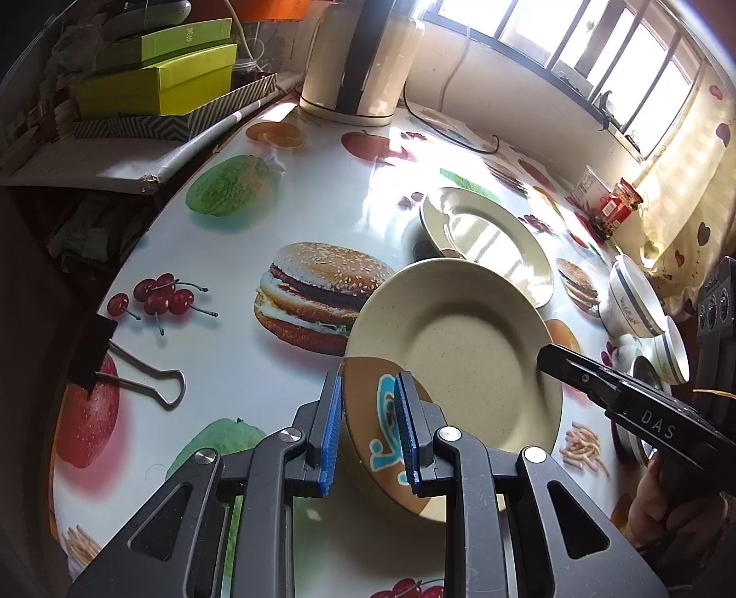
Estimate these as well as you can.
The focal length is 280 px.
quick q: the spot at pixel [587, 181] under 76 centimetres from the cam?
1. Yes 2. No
1.

